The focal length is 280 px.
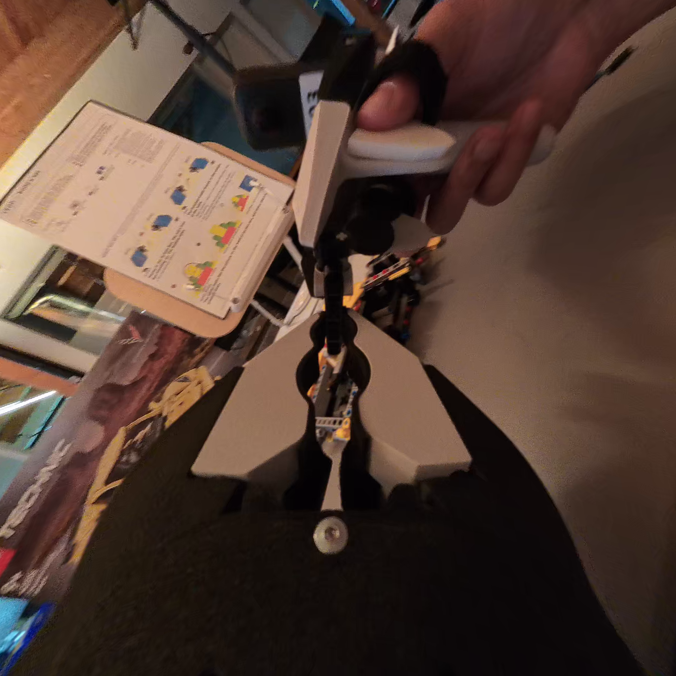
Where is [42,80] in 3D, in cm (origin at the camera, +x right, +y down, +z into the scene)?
(-296.1, -258.7, 284.5)

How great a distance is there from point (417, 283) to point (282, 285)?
6.648 feet

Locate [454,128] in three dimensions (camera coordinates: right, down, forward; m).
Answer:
(0.062, -0.111, 0.150)

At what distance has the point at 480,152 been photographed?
0.14 m

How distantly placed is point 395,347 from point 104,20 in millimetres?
5198

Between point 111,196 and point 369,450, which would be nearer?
point 369,450

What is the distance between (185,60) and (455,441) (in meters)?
5.28

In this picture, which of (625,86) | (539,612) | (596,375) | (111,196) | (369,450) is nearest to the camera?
(539,612)

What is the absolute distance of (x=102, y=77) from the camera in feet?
10.26

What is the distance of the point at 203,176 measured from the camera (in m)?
0.53

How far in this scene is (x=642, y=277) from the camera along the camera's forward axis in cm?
14.4

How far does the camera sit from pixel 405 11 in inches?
147.87

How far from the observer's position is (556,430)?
0.14 metres

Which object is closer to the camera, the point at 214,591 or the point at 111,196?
the point at 214,591

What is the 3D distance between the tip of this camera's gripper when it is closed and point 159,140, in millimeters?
620

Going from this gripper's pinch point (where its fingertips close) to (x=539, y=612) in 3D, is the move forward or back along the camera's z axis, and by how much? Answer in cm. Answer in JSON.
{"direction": "back", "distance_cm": 11.1}

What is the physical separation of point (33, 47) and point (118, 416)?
15.323 feet

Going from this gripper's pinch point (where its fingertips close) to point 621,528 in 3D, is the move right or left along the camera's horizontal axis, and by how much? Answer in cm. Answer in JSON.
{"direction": "right", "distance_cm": 11.0}

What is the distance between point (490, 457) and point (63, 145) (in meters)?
0.81

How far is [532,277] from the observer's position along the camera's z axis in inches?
7.65

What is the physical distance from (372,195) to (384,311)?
14.2 centimetres

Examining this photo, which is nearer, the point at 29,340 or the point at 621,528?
the point at 621,528

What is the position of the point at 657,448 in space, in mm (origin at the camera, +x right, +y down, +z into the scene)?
(126, 44, 112)

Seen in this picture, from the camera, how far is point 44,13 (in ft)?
9.01

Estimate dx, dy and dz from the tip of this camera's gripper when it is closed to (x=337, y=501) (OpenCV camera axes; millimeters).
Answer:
(0, 156, 93)

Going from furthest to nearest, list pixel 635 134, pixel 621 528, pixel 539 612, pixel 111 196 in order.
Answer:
pixel 111 196
pixel 635 134
pixel 621 528
pixel 539 612

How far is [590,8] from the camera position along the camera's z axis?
13.5 cm
